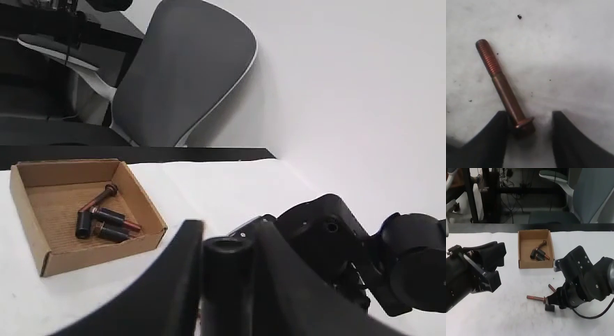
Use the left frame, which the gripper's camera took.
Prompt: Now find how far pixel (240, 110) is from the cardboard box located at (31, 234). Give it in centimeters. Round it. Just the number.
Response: 76

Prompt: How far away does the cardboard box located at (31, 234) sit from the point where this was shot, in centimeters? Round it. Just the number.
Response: 39

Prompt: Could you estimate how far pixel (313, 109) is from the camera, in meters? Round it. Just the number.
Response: 0.87

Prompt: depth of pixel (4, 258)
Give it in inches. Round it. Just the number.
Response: 15

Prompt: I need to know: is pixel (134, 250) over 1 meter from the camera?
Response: Nope.

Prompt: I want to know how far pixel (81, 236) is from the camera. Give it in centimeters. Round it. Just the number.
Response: 44

